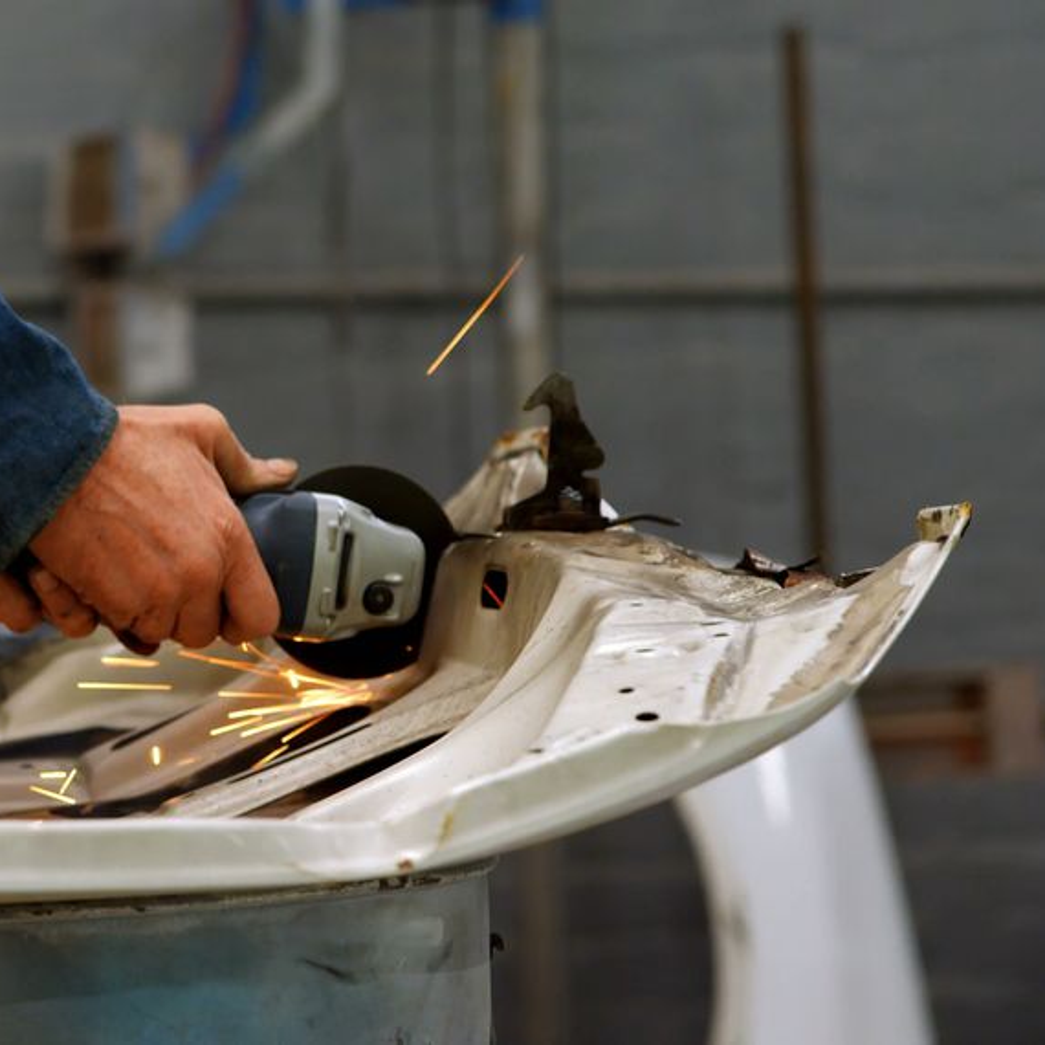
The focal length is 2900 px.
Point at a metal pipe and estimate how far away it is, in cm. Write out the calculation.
Location: (805, 292)
Edges: (794, 26), (829, 569)
Apparent size = √((829 - 794)² + (569 - 26)²) = 544 px
Real size ≈ 68.7 cm
Depth = focal length × real size / apparent size = 2900 × 68.7 / 544 = 366.2 cm
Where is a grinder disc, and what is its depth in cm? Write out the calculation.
Location: (398, 514)
Edges: (360, 677), (396, 472)
Apparent size = √((396 - 360)² + (677 - 472)²) = 208 px
Real size ≈ 12.8 cm
Depth = focal length × real size / apparent size = 2900 × 12.8 / 208 = 178.5 cm
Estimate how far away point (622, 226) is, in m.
3.927
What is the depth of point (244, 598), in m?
1.628
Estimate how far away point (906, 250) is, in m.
3.936
